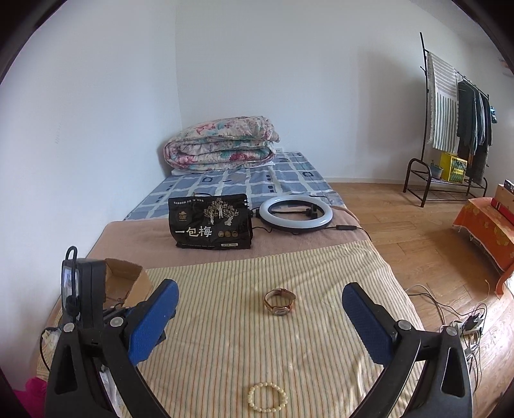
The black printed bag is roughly 15cm across.
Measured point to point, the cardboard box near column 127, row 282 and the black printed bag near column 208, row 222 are 28cm apart.
